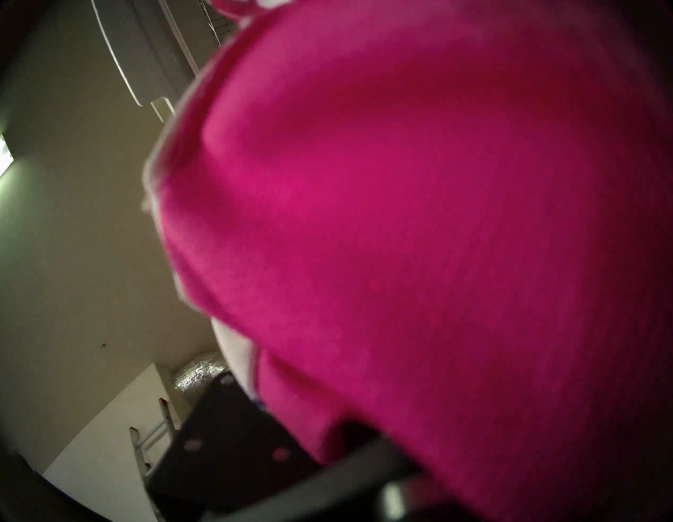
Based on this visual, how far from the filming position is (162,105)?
0.634 metres

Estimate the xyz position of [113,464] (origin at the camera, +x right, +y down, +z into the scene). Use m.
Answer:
(-1.720, 1.576, 1.444)

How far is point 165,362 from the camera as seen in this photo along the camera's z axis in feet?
7.153

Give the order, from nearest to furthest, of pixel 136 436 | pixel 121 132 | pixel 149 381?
pixel 121 132 → pixel 136 436 → pixel 149 381

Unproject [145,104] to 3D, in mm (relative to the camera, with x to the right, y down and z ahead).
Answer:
(-502, -411, 574)

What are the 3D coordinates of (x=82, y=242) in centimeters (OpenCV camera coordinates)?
(-168.5, -12.4, 142.2)

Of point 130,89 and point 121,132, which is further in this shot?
point 121,132

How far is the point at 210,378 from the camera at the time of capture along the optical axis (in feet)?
7.189

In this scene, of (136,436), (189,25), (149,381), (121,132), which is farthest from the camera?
(149,381)

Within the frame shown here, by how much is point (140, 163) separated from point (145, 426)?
1932 millimetres

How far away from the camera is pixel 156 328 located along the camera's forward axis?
2.015m

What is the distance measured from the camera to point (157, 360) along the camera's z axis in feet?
6.939

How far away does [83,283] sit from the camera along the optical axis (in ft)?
4.933

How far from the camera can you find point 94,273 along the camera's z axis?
154.0 centimetres

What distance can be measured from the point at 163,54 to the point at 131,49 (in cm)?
9.1

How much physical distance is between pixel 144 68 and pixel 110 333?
206.0 centimetres

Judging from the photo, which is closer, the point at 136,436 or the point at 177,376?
the point at 136,436

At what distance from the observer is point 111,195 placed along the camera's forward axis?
4.799 ft

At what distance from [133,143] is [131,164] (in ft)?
0.451

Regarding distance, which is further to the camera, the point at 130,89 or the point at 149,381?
the point at 149,381

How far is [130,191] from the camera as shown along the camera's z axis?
1.540 meters

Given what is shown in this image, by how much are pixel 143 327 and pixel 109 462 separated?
3.791ft

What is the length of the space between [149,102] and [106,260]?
1552mm
